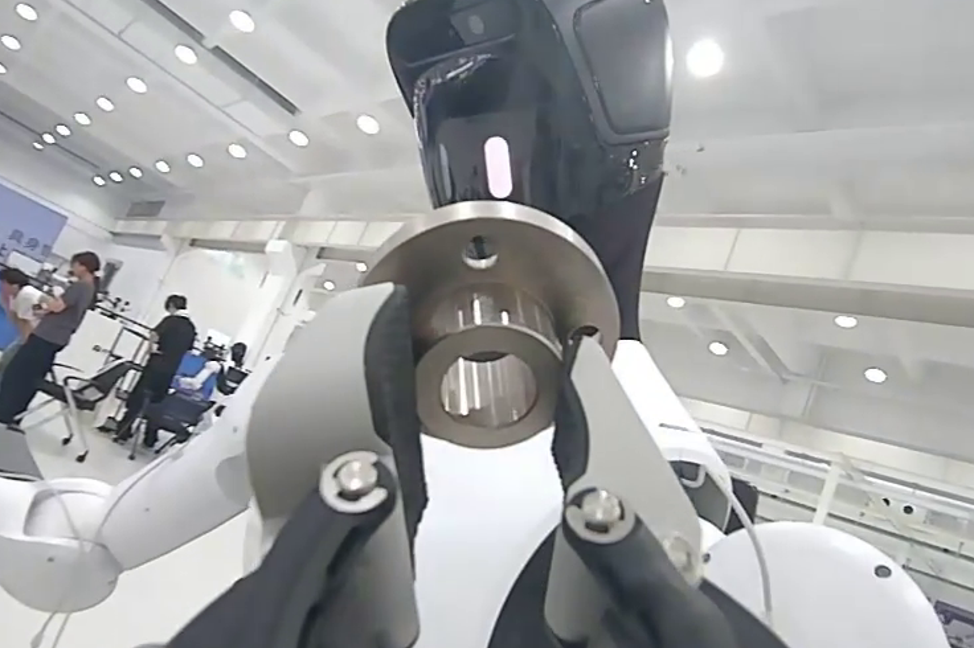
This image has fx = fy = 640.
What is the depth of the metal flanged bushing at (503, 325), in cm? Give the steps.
Physical size ≈ 5.0 cm
Edges: (456, 204), (543, 427)
Apparent size = √((543 - 456)² + (427 - 204)²) = 239 px
Distance = focal length × physical size / apparent size = 640 × 5.0 / 239 = 13.4 cm
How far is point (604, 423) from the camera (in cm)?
10.6
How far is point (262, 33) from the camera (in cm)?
687.0
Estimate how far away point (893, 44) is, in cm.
470.0
